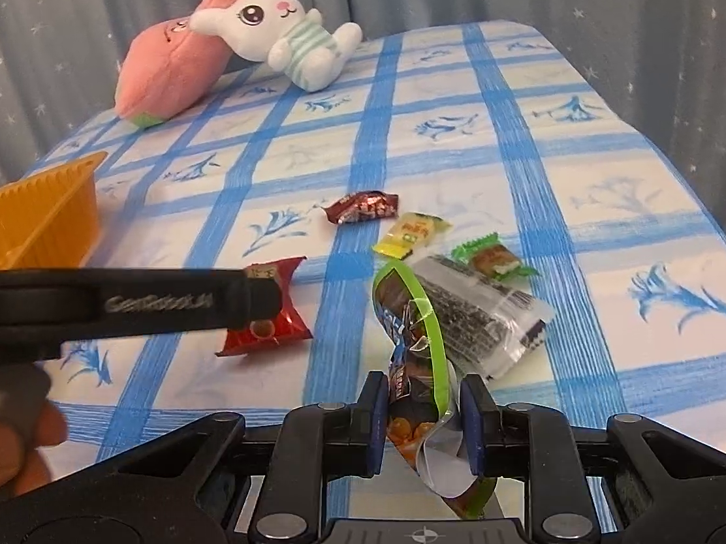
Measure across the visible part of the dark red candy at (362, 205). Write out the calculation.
True size ≈ 5.0 cm
Edges: (324, 211), (397, 201)
Size in pixels = √((397 - 324)² + (211 - 201)²) = 74 px
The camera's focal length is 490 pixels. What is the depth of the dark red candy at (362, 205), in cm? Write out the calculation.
Distance = focal length × true size / size in pixels = 490 × 5.0 / 74 = 33.1 cm
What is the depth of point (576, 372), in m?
0.21
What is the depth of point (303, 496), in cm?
6.4
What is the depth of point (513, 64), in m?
0.52
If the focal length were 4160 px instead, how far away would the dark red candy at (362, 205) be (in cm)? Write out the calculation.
Distance = focal length × true size / size in pixels = 4160 × 5.0 / 74 = 281.1 cm
